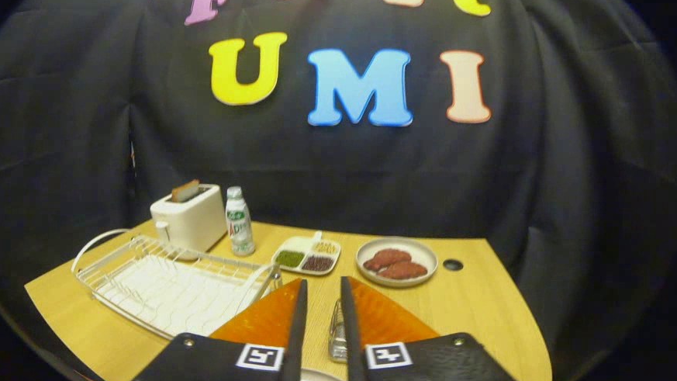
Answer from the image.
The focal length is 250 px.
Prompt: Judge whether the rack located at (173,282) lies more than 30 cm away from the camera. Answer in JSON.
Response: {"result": true}

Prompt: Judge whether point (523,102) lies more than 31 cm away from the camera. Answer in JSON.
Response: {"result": true}

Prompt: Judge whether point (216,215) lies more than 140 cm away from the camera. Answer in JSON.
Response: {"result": false}

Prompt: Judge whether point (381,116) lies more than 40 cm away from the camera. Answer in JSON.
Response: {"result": true}

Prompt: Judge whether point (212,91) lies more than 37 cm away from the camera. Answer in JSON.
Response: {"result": true}

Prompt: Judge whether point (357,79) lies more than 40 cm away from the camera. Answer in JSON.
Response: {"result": true}

